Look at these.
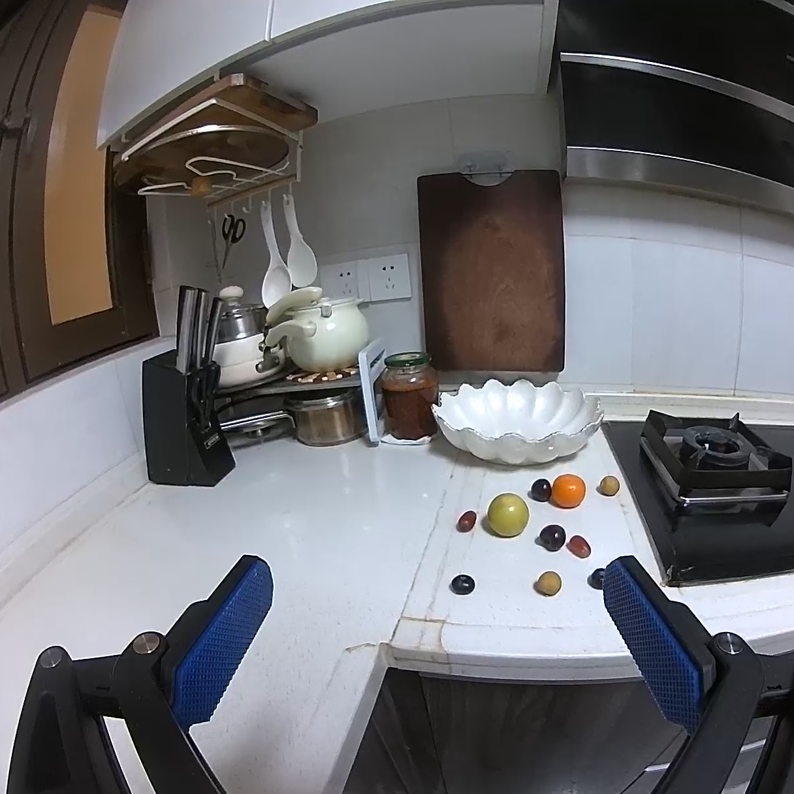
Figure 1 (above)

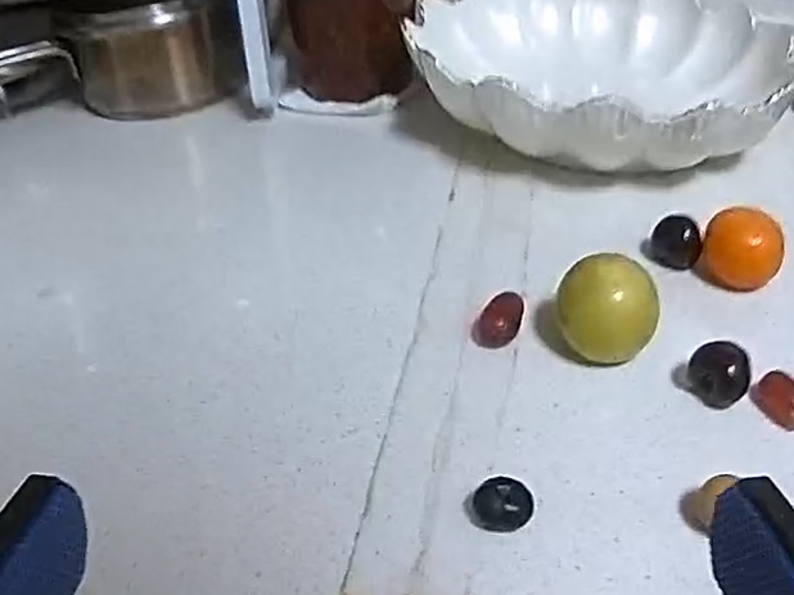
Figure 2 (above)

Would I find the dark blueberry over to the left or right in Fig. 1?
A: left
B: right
B
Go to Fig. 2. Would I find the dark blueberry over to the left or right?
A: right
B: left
A
